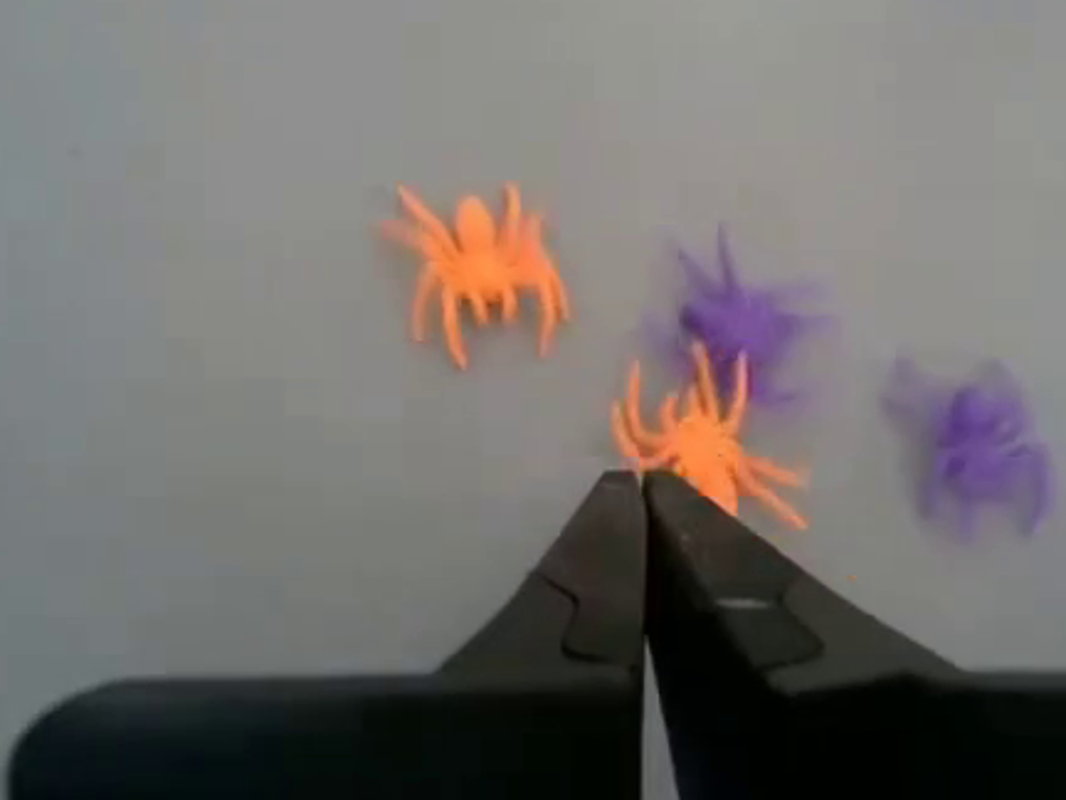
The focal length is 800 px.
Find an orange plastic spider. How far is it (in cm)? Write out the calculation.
Pixel: (487, 262)
Edges: (417, 286), (543, 251)
Size in the image = sqrt((543 - 417)^2 + (286 - 251)^2) = 131 px
Actual size: about 2.1 cm
Depth = focal length * actual size / size in the image = 800 * 2.1 / 131 = 12.8 cm
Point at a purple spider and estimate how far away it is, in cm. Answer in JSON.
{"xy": [985, 450], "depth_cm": 13.6}
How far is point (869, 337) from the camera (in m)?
0.139
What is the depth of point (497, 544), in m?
0.112
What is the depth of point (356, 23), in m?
0.141
